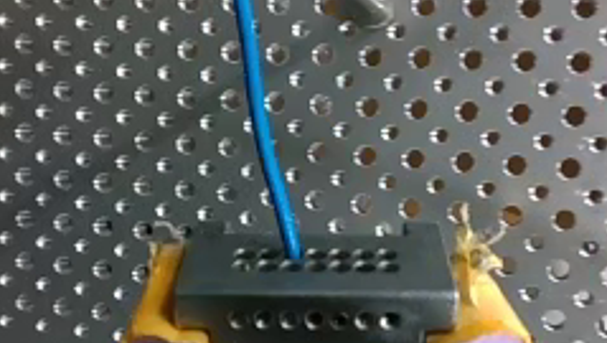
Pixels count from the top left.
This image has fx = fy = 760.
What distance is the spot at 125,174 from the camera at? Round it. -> ~34 centimetres
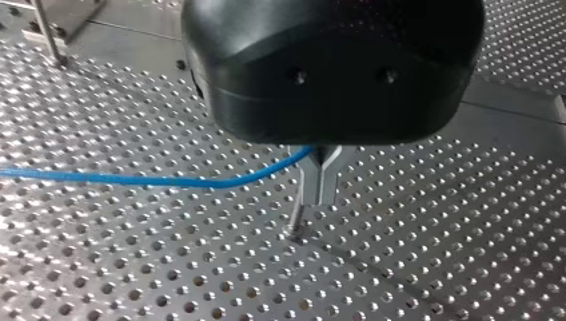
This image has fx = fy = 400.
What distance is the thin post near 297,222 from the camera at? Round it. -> ~32 centimetres
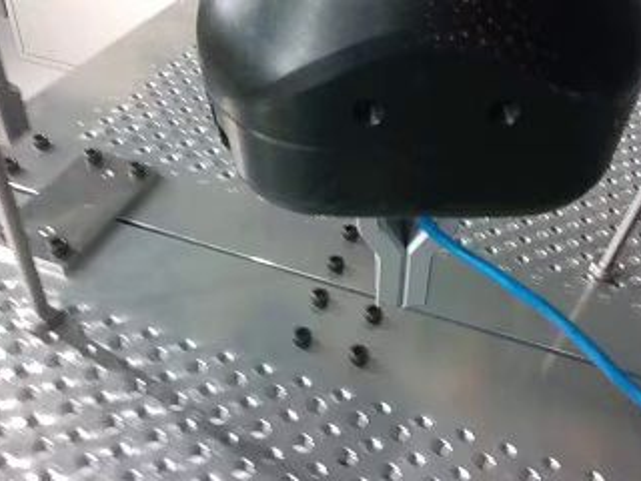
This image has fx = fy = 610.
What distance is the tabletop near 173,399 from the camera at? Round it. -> ~28 centimetres
